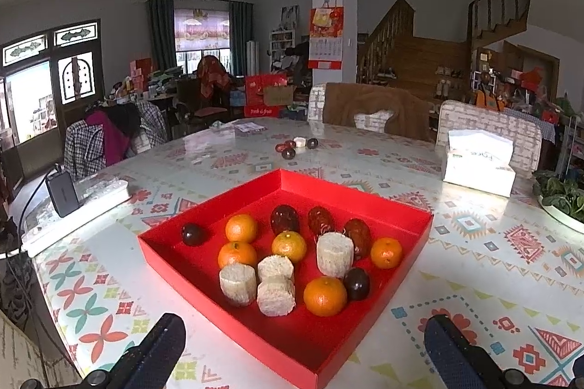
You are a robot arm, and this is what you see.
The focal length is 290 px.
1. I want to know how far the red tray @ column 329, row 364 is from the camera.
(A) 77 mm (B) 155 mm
B
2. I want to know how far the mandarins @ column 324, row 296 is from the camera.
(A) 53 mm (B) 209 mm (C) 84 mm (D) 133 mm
B
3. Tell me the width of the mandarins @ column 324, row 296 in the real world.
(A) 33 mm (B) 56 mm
A
